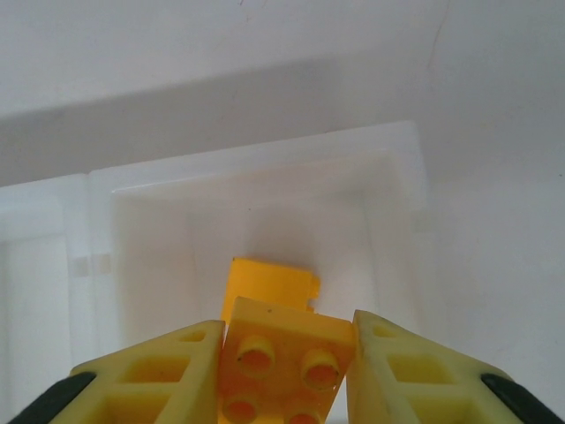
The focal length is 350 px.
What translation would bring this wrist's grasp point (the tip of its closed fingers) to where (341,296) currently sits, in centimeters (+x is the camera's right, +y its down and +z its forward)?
(3.1, 1.2, 9.4)

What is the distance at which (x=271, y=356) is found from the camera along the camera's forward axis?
83 millimetres

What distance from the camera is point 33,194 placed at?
13.3 centimetres

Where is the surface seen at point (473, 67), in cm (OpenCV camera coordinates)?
(10.9, -8.2, 19.5)

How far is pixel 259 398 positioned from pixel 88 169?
0.186 meters

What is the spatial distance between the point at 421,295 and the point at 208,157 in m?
0.088

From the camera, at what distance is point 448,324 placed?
0.182m

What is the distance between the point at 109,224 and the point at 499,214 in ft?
0.623

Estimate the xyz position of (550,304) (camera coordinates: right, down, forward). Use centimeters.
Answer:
(14.0, 4.8, 17.8)

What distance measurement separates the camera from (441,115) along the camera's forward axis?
7.64 inches

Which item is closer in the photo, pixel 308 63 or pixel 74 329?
pixel 74 329

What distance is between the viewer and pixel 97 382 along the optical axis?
61 mm

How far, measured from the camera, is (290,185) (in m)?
0.148

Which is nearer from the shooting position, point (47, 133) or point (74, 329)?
point (74, 329)

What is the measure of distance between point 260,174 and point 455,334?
13.7 centimetres

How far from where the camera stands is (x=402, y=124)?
12.0 cm

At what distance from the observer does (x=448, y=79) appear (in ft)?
0.642

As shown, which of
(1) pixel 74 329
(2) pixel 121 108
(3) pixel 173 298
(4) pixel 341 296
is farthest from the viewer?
(2) pixel 121 108

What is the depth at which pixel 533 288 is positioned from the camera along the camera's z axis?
18.0 centimetres

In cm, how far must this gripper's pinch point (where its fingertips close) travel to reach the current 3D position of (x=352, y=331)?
2.0

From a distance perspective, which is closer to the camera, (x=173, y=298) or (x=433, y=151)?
(x=173, y=298)

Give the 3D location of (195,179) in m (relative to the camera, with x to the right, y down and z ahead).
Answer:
(-0.031, -0.012, 0.128)

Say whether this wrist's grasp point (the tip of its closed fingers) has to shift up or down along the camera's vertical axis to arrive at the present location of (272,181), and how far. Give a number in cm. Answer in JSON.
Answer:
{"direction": "up", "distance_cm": 4.6}

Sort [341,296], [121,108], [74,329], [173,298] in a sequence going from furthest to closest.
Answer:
[121,108] > [341,296] > [173,298] > [74,329]

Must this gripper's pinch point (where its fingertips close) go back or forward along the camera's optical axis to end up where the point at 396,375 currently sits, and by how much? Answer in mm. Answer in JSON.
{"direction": "back", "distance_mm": 22}

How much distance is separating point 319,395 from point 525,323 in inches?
5.84

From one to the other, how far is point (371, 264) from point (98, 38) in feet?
0.729
